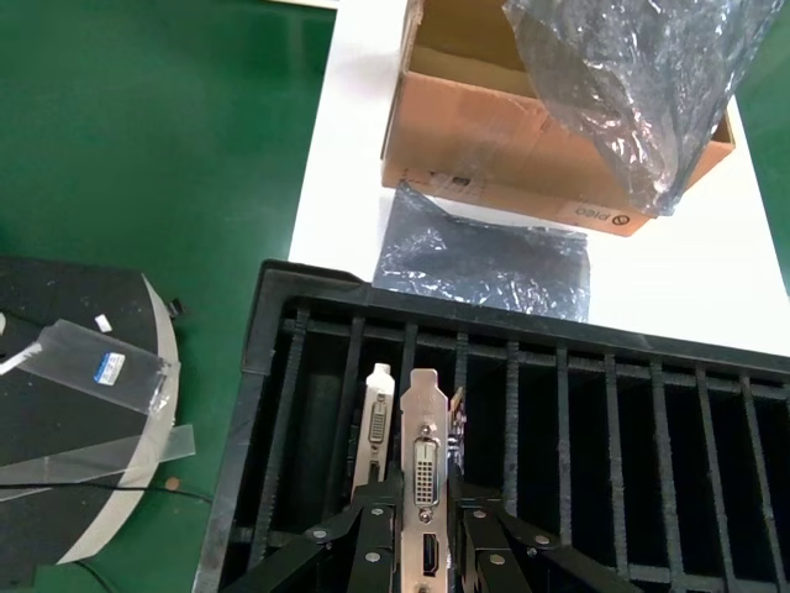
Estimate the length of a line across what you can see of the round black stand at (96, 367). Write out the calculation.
Physical span ≈ 56.3 cm
Endpoints: (96, 267), (96, 552)
Span in the image = 552 - 267 = 285 px
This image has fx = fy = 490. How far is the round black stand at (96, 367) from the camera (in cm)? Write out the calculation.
Distance = focal length * physical span / span in the image = 490 * 56.3 / 285 = 96.8 cm
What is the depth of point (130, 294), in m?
0.97
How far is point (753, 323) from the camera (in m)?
0.57
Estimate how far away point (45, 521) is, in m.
0.84
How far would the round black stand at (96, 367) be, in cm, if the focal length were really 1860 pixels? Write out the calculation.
Distance = focal length * physical span / span in the image = 1860 * 56.3 / 285 = 367.4 cm
